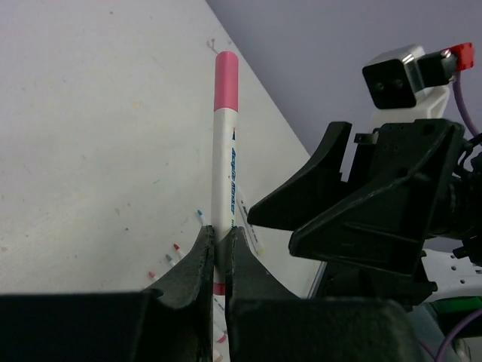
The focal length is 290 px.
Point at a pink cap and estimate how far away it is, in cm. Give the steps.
Position in the image: (227, 59)
Opposite edges: (225, 107), (227, 51)
Size in pixels = sqrt((227 - 225)^2 + (107 - 51)^2) = 56 px
Real size ≈ 2.9 cm
Depth = focal length * real size / size in pixels = 290 * 2.9 / 56 = 15.0 cm
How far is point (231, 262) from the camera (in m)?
0.099
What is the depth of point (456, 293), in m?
0.384
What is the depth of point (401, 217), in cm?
18.4
